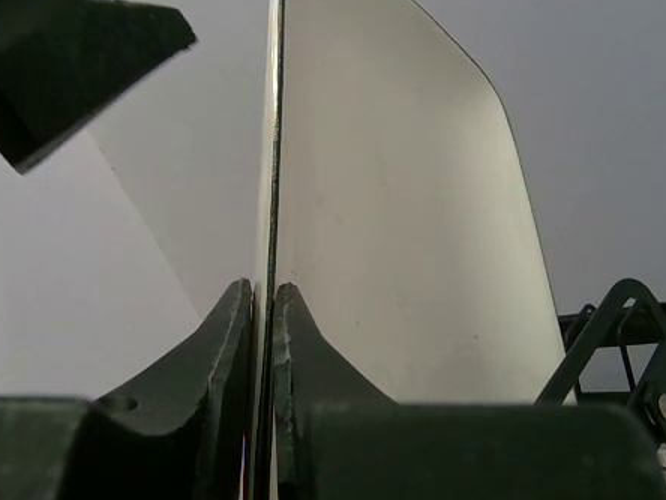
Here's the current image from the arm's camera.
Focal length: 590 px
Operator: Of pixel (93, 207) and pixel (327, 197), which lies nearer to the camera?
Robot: pixel (327, 197)
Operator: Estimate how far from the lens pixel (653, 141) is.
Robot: 43.1cm
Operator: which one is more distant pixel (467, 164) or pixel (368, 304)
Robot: pixel (467, 164)
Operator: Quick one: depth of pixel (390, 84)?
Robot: 25.2cm
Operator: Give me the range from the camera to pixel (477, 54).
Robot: 47.3cm
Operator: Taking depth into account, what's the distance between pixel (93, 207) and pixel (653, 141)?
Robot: 71.4cm
